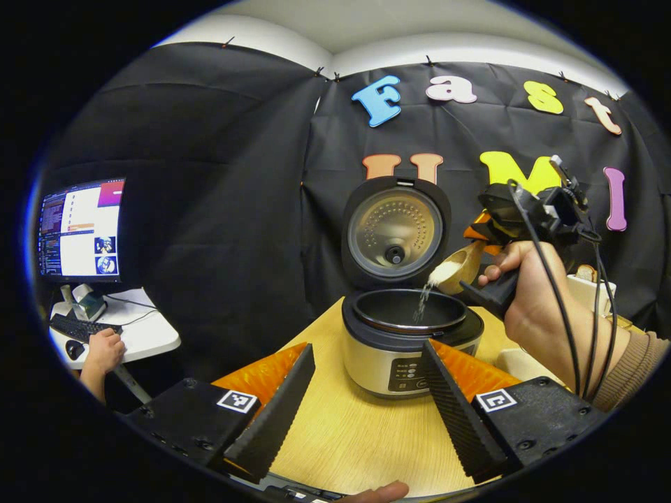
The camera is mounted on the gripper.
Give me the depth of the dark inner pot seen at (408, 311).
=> Around 0.377 meters.
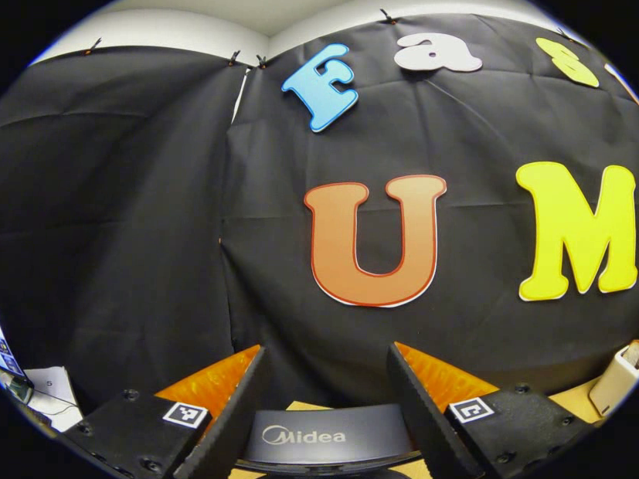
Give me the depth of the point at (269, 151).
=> Around 0.626 meters.
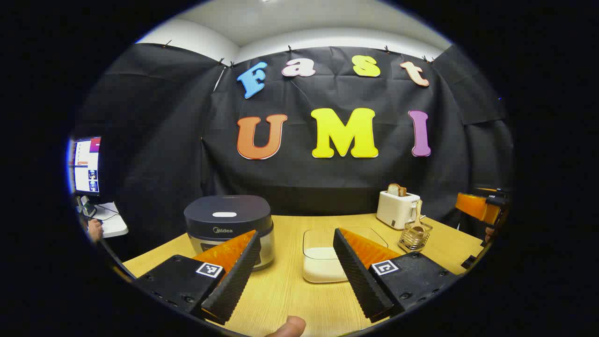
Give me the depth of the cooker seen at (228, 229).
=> Around 0.225 meters.
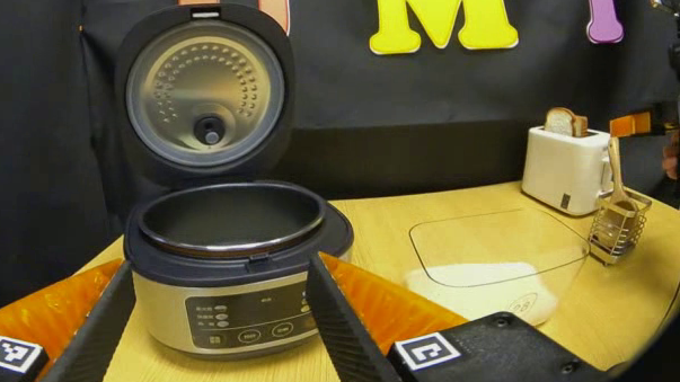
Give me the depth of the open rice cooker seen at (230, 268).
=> Around 0.257 meters.
